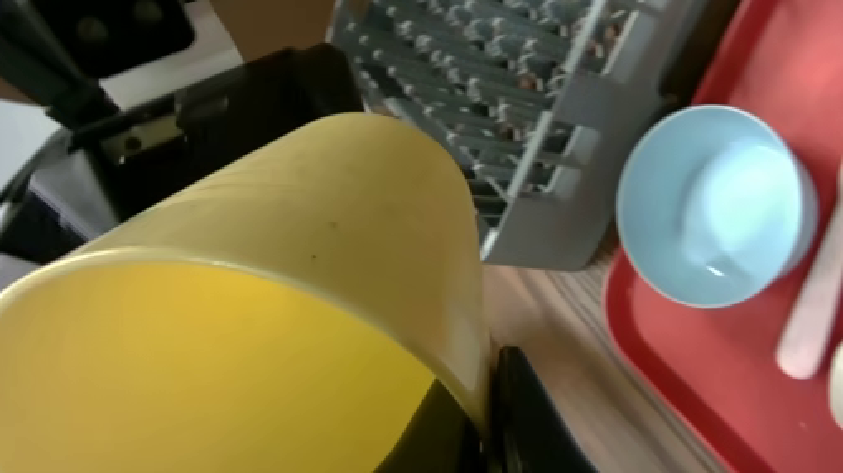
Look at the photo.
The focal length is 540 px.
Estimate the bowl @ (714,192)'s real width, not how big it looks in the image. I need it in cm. 12cm
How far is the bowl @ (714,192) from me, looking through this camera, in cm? 36cm
